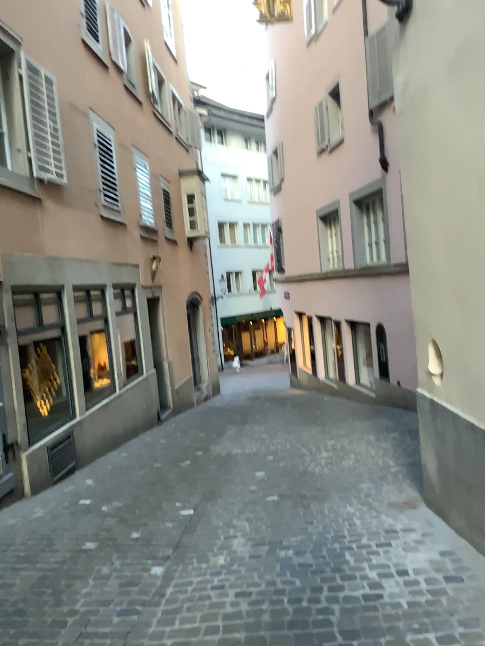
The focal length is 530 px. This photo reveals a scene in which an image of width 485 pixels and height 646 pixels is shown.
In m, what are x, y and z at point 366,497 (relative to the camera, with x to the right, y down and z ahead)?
(1.05, 1.53, 4.49)

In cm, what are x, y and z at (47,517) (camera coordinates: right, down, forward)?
(-170, 177, 469)

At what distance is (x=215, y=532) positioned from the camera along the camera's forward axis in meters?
4.04

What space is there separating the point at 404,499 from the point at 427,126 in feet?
9.44

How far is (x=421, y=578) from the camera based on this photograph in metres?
2.91

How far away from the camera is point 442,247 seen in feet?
10.8

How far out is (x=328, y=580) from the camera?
301 centimetres

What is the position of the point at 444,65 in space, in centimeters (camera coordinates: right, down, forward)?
(112, -138, 294)

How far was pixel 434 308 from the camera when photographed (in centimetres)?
353

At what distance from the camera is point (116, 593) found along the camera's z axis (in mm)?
3127

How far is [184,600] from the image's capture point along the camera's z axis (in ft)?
9.69

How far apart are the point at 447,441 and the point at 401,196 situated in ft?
5.79

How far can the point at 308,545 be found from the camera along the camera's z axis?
141 inches

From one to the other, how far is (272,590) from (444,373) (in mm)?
1760

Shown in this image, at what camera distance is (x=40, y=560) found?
12.1 ft
